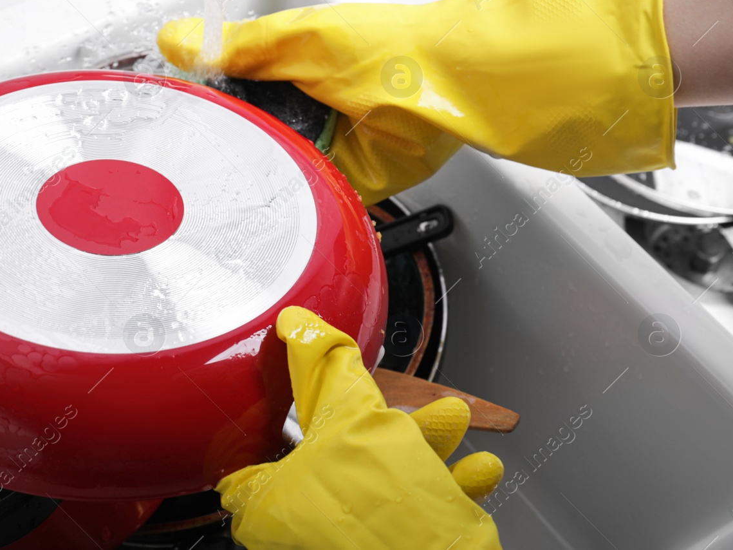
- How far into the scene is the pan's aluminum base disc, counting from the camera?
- 50.9 cm
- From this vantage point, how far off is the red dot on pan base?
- 52.5 cm
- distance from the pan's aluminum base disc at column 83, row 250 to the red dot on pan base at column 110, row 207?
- 2.5 cm
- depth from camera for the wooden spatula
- 64.3 cm
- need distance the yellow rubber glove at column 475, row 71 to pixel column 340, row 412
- 20.4 cm
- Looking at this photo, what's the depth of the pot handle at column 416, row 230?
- 72.3 cm
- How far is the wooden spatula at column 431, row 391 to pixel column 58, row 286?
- 23.4 cm
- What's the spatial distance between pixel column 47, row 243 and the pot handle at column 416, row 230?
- 27.9 cm
